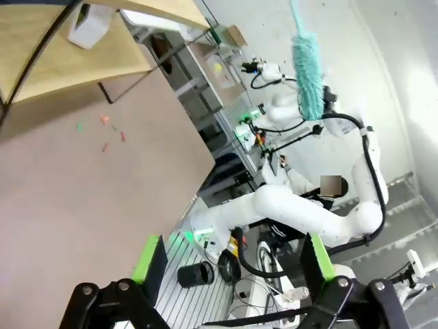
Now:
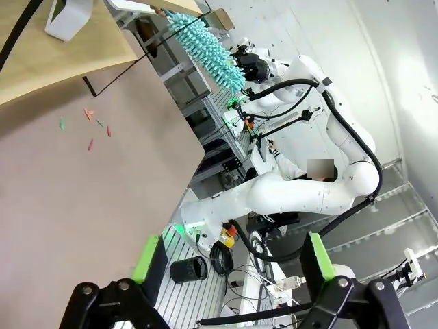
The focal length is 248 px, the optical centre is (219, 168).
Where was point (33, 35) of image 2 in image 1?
[57, 42]
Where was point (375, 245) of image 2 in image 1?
[386, 259]
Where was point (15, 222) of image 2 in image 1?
[30, 210]
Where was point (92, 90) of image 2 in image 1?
[108, 97]
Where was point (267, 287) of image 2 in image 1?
[274, 296]
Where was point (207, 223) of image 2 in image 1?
[215, 231]
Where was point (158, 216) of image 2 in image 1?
[167, 218]
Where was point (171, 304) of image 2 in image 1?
[176, 308]
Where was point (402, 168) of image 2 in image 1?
[414, 182]
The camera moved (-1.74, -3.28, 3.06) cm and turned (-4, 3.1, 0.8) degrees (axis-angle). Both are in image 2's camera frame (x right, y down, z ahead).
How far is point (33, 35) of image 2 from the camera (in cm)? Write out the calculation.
Match in image 1: (57, 42)
Lens distortion: too large to triangulate
Depth by eye ≈ 25.8 cm
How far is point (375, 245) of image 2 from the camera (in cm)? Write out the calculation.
Match in image 1: (386, 259)
Lens distortion: too large to triangulate
Depth by eye ≈ 251.3 cm
